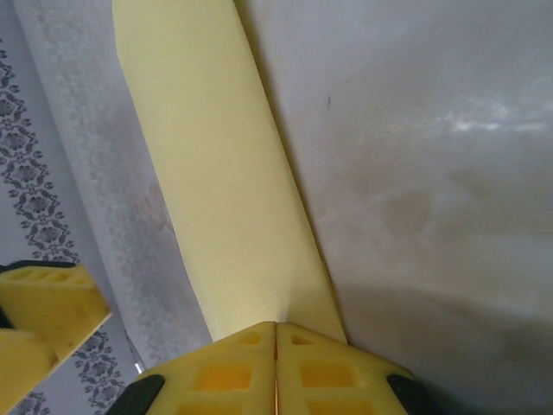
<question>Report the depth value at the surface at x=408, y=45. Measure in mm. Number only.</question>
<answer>46</answer>
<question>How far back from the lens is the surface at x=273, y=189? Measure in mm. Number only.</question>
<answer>81</answer>
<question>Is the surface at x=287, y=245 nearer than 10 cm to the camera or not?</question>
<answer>Yep</answer>
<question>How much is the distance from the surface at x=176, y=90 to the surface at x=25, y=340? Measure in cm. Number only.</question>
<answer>10.3</answer>
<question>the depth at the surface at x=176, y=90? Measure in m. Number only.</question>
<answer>0.111</answer>
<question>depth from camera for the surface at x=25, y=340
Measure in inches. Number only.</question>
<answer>4.7</answer>
